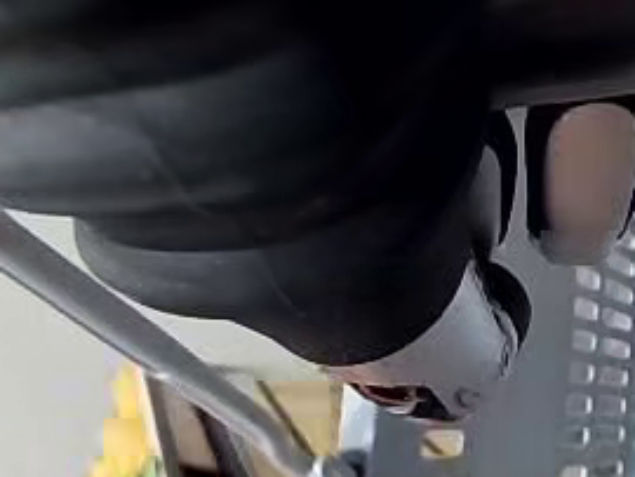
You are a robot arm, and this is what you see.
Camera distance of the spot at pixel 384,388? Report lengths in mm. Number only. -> 99
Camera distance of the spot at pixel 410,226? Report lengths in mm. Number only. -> 68
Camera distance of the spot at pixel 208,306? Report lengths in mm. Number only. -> 75
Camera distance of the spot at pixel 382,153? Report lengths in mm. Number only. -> 62
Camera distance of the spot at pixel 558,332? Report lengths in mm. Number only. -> 270
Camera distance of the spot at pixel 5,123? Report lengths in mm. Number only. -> 61
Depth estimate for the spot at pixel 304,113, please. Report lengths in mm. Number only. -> 55
